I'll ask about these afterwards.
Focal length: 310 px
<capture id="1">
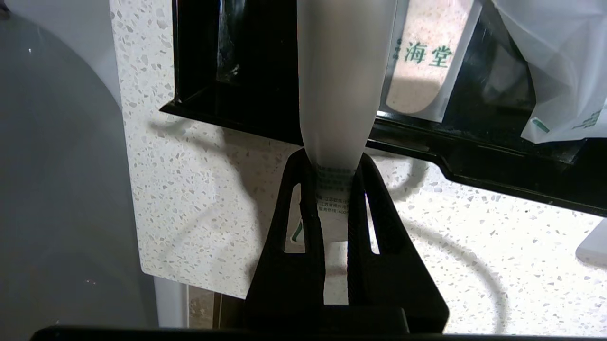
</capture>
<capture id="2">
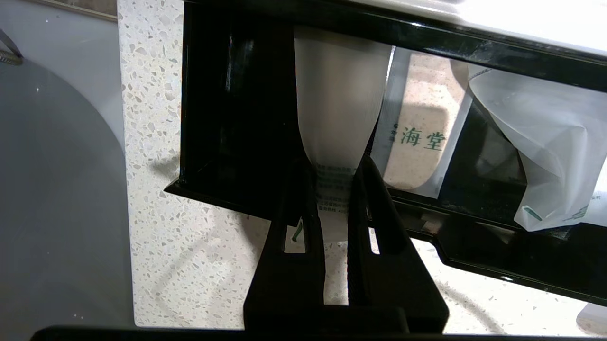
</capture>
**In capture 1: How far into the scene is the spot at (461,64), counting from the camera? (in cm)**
About 14.1 centimeters.

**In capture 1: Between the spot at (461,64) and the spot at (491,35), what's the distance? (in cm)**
About 1.5 centimeters.

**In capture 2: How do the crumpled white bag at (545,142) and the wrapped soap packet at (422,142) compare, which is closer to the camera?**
The crumpled white bag.

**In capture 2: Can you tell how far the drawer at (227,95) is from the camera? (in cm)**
About 15.7 centimeters.

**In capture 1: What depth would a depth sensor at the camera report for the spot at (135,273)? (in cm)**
About 119.9 centimeters.

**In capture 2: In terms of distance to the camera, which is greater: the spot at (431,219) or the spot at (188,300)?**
The spot at (188,300).

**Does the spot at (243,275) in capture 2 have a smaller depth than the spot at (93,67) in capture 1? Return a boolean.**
True

